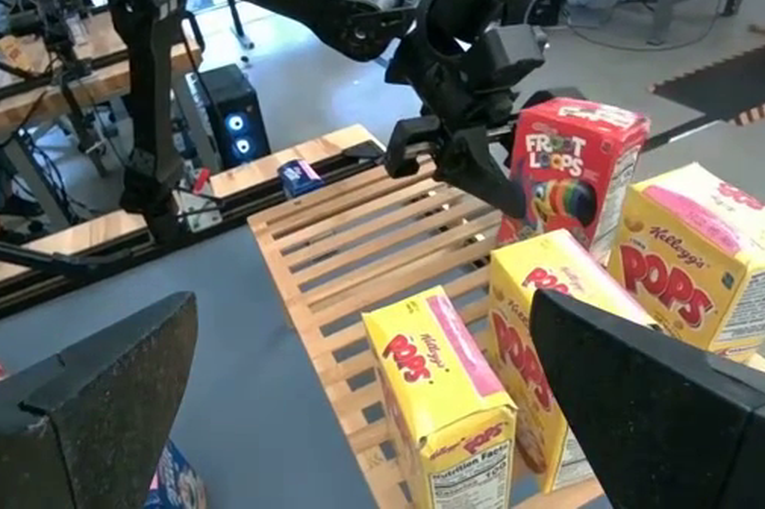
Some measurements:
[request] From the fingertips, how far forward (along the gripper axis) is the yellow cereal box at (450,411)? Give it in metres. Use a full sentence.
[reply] The remaining forward travel before the fingers are even with the yellow cereal box at (450,411) is 0.057 metres.
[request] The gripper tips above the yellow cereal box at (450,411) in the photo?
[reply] Yes.
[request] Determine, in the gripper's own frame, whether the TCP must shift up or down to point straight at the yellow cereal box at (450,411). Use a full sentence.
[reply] To aim directly at the yellow cereal box at (450,411), the end effector must shift, in its own frame, down.
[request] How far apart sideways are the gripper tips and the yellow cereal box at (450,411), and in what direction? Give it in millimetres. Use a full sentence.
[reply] Compared with the fingertips, the yellow cereal box at (450,411) sits off to the side by 37 millimetres right.
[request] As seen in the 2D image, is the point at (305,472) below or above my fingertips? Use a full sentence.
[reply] The point at (305,472) appears below the fingertips in the 2D image.
